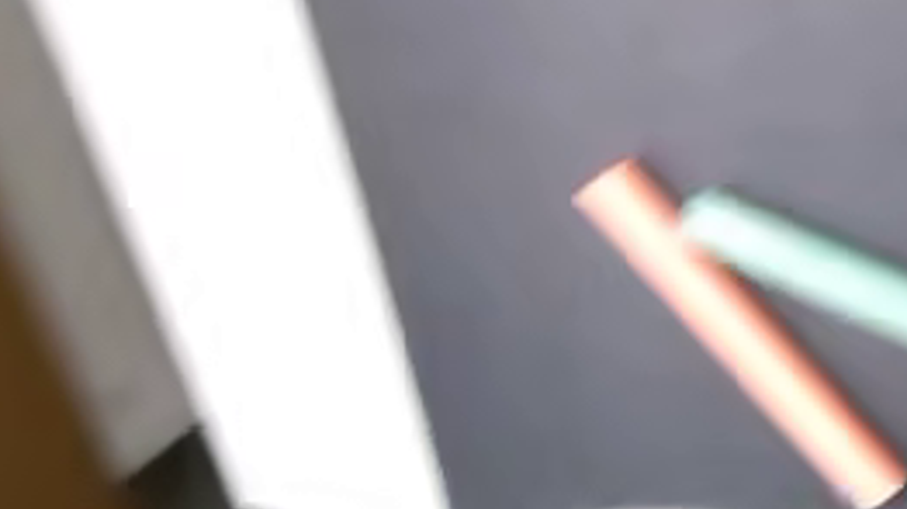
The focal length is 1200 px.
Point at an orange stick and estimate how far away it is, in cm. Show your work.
Location: (742, 330)
Endpoints: (601, 174), (889, 501)
Apparent size = √((889 − 601)² + (501 − 174)²) = 436 px
Real size ≈ 7.9 cm
Depth = focal length × real size ÷ apparent size = 1200 × 7.9 ÷ 436 = 21.7 cm
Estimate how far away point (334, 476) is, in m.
0.32
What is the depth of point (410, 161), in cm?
24.4
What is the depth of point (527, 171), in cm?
23.0
